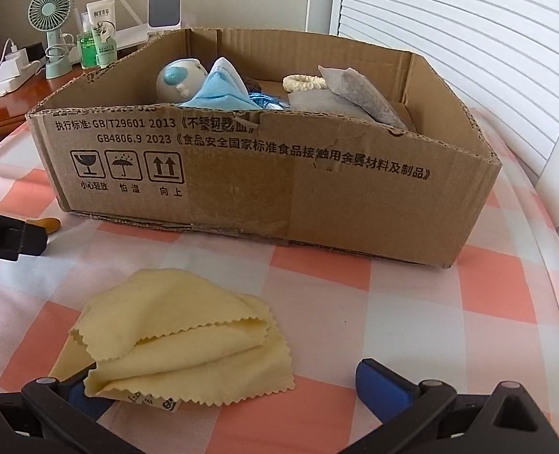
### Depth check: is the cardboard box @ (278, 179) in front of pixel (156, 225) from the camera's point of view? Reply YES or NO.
YES

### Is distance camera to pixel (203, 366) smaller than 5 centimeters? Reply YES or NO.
NO

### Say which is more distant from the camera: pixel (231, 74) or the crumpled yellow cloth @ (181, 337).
Pixel (231, 74)

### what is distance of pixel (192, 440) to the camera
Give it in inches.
About 4.8 inches

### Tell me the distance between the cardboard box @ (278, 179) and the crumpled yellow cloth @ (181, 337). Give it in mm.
About 91 millimeters

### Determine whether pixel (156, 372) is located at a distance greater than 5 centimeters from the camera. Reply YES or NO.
YES

